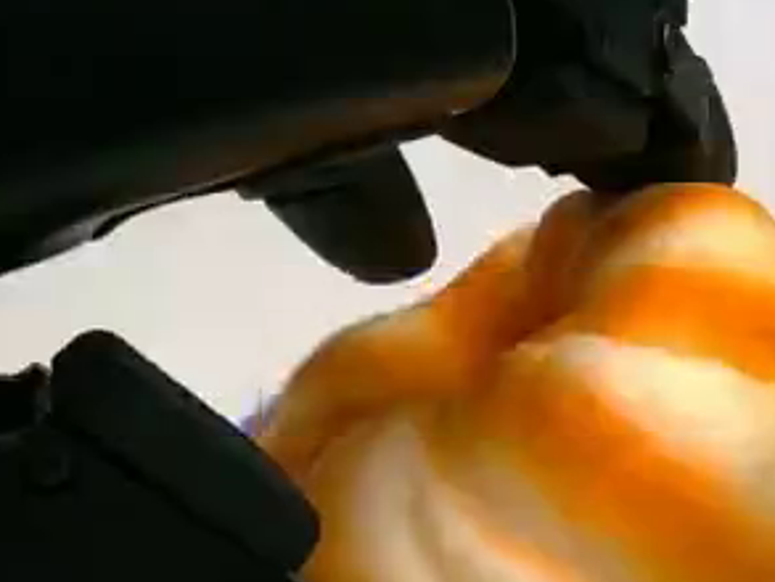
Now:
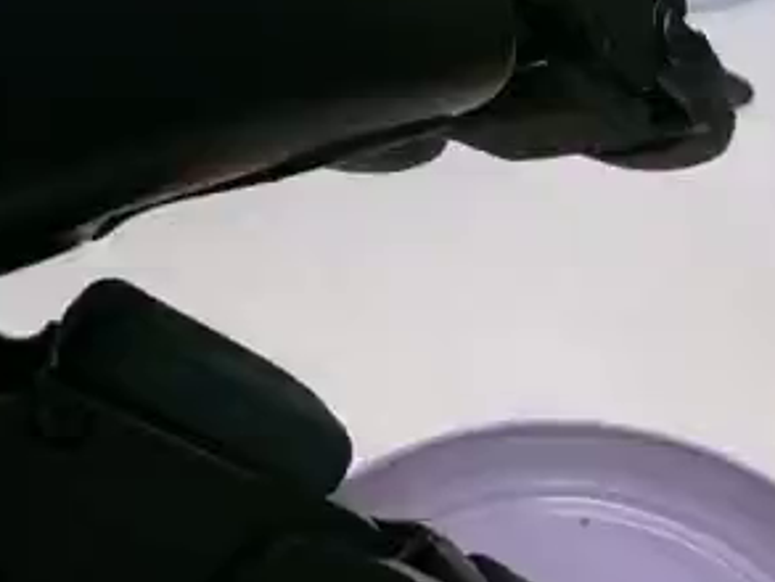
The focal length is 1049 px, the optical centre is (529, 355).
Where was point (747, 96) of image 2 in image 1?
out of view
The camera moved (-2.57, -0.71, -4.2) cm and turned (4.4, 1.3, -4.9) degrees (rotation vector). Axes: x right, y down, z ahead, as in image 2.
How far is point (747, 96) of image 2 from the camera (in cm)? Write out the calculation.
Same point in image 1: out of view, so can't triangulate
Depth by eye ≈ 60.3 cm
